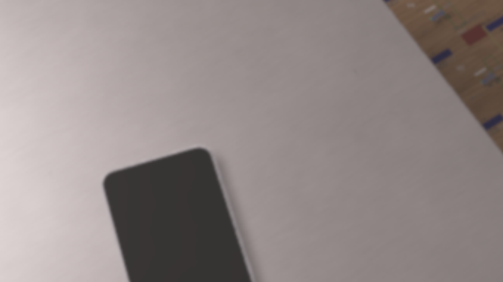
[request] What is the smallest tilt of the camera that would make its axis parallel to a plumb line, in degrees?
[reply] 21
